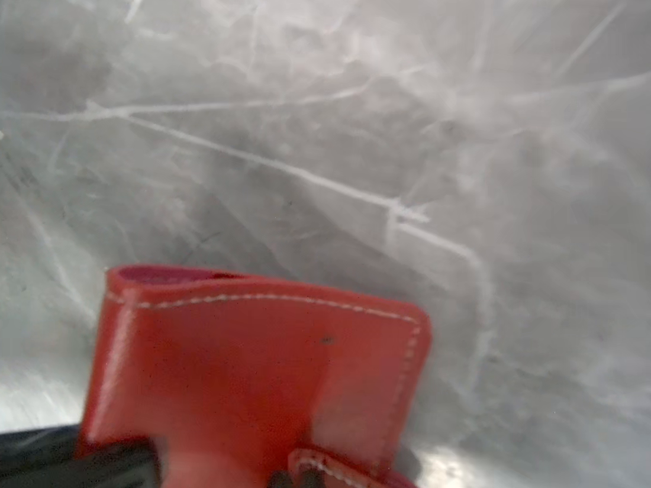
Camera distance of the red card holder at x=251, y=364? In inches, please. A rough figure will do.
Looks like 3 in.
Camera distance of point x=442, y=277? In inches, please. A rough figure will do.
Looks like 4 in.
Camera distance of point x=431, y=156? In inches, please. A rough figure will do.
Looks like 4 in.
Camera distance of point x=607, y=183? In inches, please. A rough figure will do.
Looks like 4 in.
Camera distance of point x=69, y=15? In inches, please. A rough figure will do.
Looks like 4 in.
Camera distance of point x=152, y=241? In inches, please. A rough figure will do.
Looks like 4 in.
